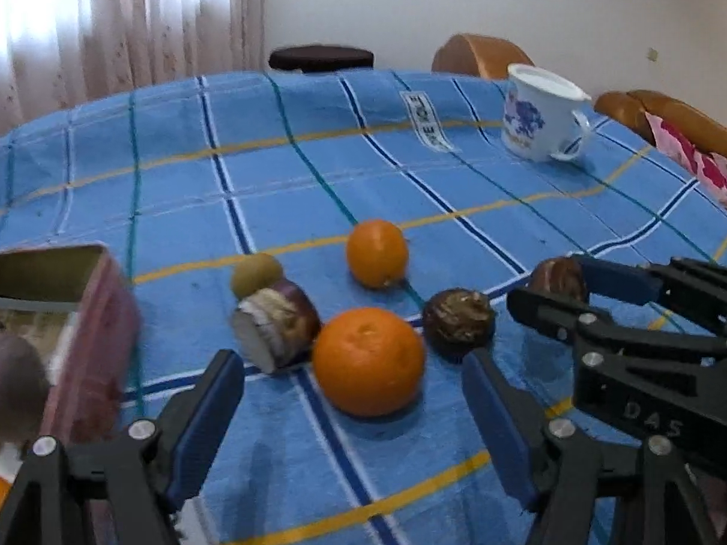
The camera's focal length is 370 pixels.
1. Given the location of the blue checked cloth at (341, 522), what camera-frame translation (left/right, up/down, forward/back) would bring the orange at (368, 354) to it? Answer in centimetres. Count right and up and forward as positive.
[-1, -6, -2]
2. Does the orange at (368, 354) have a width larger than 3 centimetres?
Yes.
